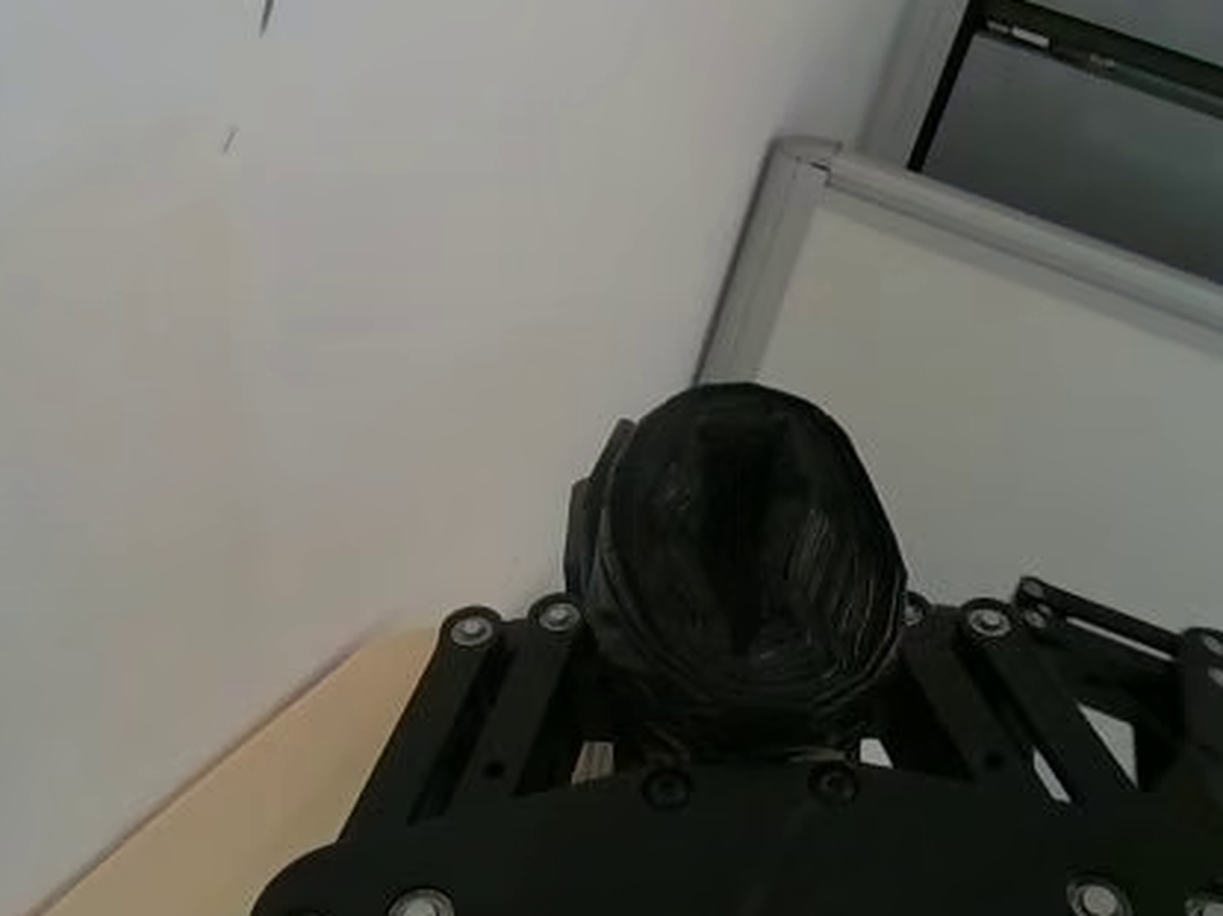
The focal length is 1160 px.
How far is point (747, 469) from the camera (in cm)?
15.8
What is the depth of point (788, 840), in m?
0.12
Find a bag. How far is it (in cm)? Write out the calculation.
Position in the image: (747, 546)
Opposite edges: (598, 646), (883, 511)
Apparent size = sqrt((883 - 598)^2 + (646 - 511)^2) = 315 px
Actual size: about 4.1 cm
Distance from the camera = focal length * actual size / apparent size = 1160 * 4.1 / 315 = 15.1 cm
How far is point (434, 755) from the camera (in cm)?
13.7
